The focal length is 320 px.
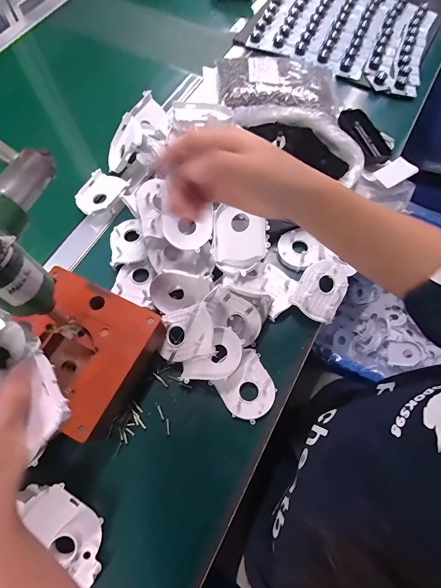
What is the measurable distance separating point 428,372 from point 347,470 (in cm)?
12.1

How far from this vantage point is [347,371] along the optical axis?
0.567m

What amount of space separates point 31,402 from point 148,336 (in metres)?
0.137

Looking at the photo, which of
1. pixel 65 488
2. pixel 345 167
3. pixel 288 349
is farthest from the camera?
pixel 345 167

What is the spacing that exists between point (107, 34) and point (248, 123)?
0.465m

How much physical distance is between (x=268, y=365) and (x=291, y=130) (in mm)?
354

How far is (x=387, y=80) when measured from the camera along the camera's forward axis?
2.026 feet

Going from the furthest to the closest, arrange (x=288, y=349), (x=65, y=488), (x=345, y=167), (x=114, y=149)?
1. (x=114, y=149)
2. (x=345, y=167)
3. (x=288, y=349)
4. (x=65, y=488)

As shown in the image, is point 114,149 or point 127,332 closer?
point 127,332

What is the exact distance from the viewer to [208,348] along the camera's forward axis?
15.35 inches

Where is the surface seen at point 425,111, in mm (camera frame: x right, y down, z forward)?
(572, -505, 916)

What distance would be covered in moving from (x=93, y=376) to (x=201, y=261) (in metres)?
0.202

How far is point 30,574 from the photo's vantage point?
214 millimetres

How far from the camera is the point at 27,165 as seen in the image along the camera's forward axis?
25.5 centimetres

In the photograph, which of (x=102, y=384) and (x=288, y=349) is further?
(x=288, y=349)

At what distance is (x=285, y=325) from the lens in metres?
0.432

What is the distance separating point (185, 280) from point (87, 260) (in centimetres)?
19.9

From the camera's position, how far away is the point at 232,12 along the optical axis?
78.1 centimetres

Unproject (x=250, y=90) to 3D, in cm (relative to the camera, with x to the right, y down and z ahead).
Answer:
(4.9, -33.2, 55.3)

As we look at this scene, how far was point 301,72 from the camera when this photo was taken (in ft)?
1.951

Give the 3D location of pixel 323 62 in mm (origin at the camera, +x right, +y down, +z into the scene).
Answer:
(199, -441, 643)

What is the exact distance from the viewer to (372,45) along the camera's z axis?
25.76 inches

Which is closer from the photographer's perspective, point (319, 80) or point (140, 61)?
point (319, 80)
